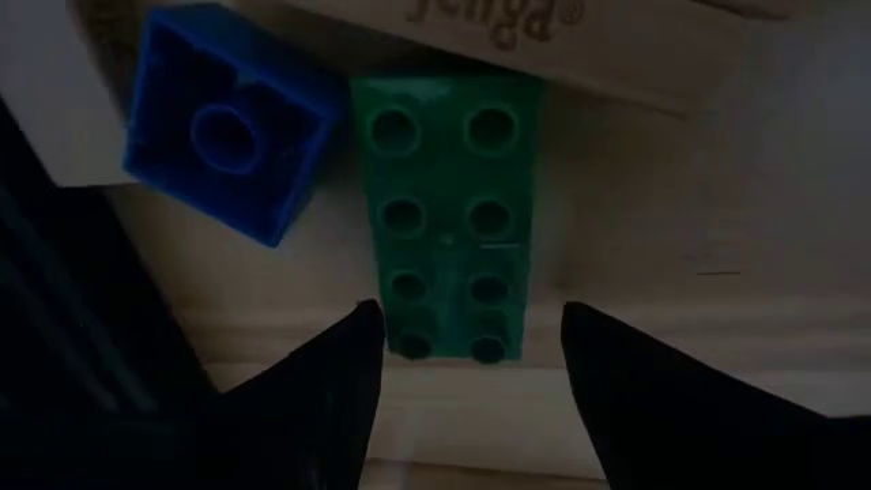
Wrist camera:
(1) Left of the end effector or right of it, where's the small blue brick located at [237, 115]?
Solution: Left.
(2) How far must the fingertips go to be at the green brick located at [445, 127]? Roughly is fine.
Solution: Around 5 centimeters.
